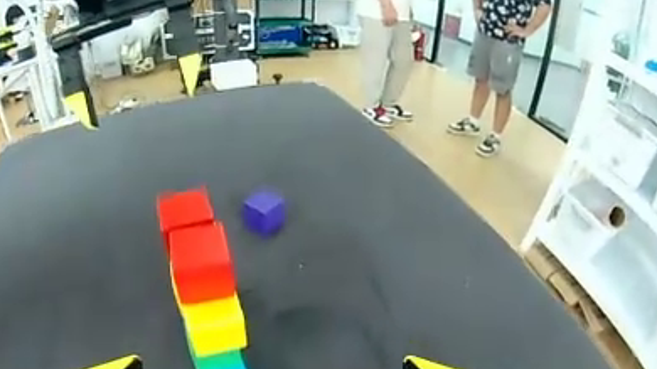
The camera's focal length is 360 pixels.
How wide is the red cube at (201, 265) from the gripper's point of view? Answer: 28 mm.
which one is more distant the red cube at (201, 265) or the small purple cube at (265, 208) Answer: The small purple cube.
